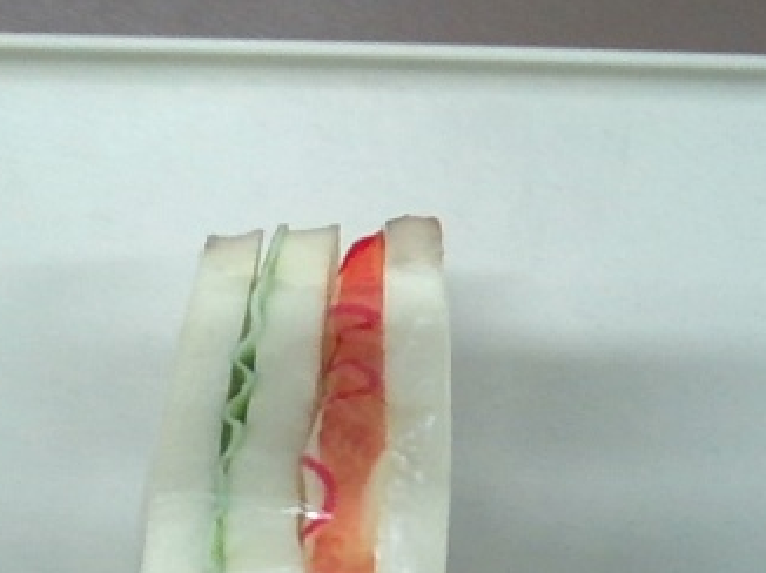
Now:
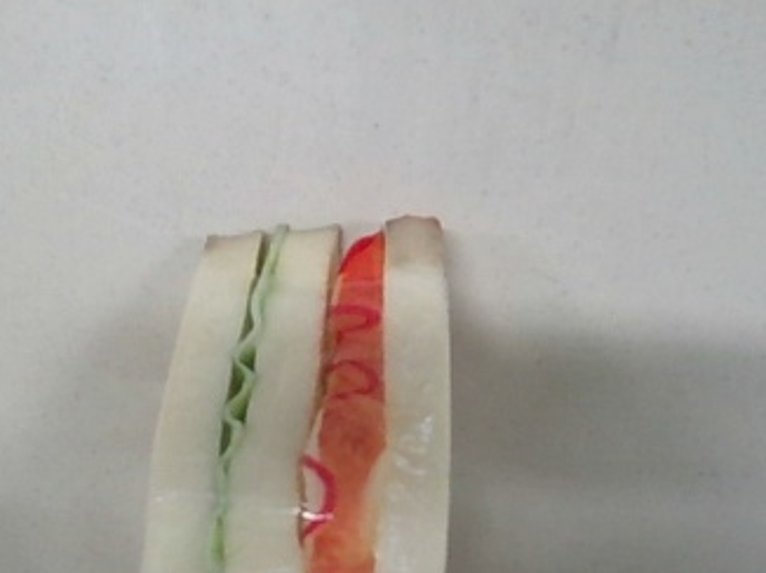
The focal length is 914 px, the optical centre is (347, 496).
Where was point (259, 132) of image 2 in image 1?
[382, 232]
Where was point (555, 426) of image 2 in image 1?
[602, 429]
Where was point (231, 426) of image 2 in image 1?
moved
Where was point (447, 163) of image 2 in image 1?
[518, 246]
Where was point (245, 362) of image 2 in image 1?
moved
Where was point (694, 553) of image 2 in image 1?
[708, 515]
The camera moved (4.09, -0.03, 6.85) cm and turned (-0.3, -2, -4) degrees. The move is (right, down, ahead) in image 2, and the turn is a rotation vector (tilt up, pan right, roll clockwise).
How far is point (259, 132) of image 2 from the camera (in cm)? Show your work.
Match in image 1: (382, 232)
Lens distortion: small
With the camera's turn undone = (382, 232) rotated by (0.3, 2, 4) degrees = (433, 230)
Parallax in x = 433 - 259 = 174 px
Pixels from centre = 433 - 347 = 86 px
Depth = (focal length * move right - pixels from centre * move ahead) / parallax = (914 * 4.09 - 86 * 6.85) / 174 = (3738.26 - 589.1) / 174 = 3149.16 / 174 = 18.1 cm
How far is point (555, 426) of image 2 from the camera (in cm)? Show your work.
Match in image 1: (602, 429)
Lens distortion: small
With the camera's turn undone = (602, 429) rotated by (0.3, 2, 4) degrees = (641, 443)
Parallax in x = 641 - 555 = 86 px
Pixels from centre = 641 - 347 = 294 px
Depth = (focal length * move right - pixels from centre * move ahead) / parallax = (914 * 4.09 - 294 * 6.85) / 86 = (3738.26 - 2013.9) / 86 = 1724.36 / 86 = 20.1 cm
